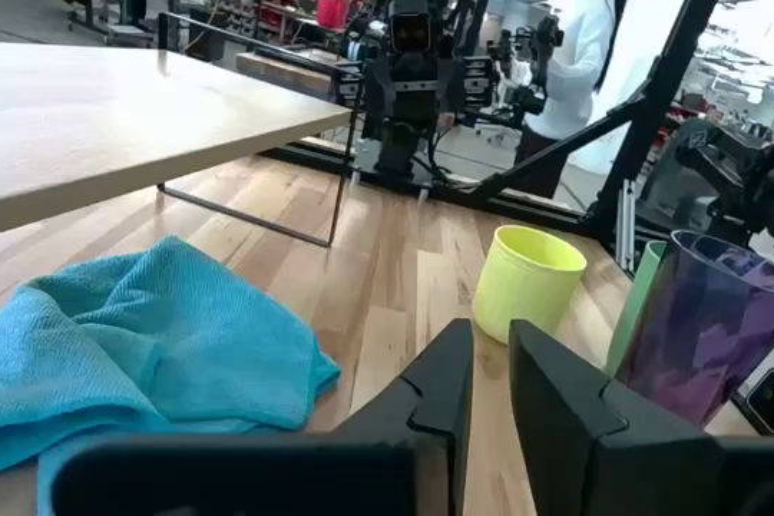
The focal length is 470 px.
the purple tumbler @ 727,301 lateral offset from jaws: Right by 0.15 meters
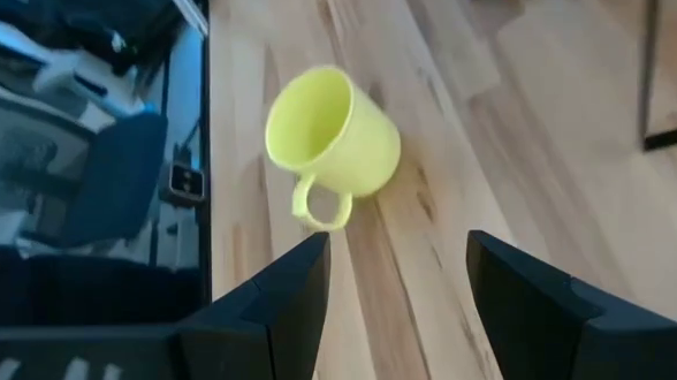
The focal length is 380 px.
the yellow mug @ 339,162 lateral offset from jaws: Left by 0.03 meters
